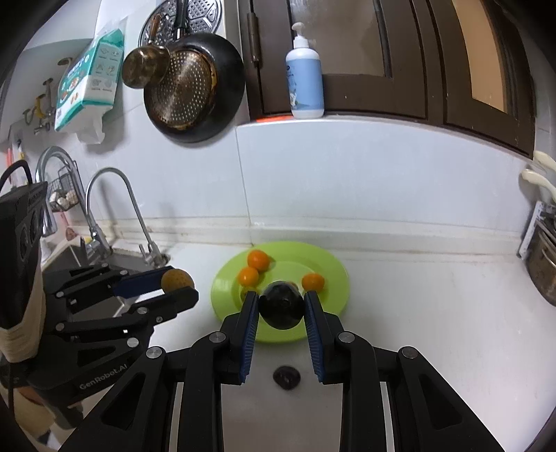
- What's the range from the camera to the spot at pixel <454, 158> in cm?
= 27.3
- Is the spot at pixel <288, 315> or is the spot at pixel <129, 151> the farther one from the camera?
= spot at pixel <129, 151>
- Estimate the distance that separates the spot at pixel <146, 257> and the spot at pixel <376, 169>. Measure in cm.
= 49.7
- What depth does the camera see the spot at pixel <358, 155> at in cm?
= 32.4
- What depth does the camera see the spot at pixel <146, 257> at in cm?
= 40.7
